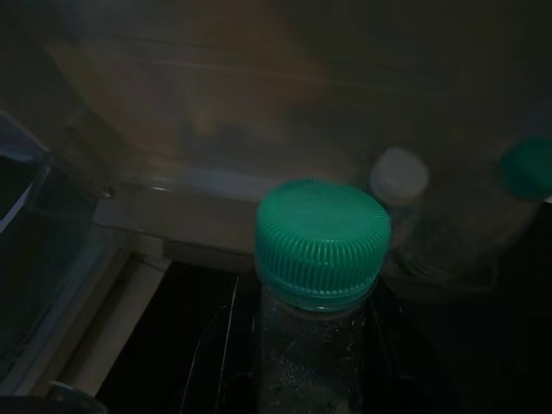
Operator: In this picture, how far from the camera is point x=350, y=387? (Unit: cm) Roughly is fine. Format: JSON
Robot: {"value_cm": 8}
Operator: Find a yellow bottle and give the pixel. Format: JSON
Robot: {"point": null}
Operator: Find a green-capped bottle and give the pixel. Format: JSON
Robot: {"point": [320, 251]}
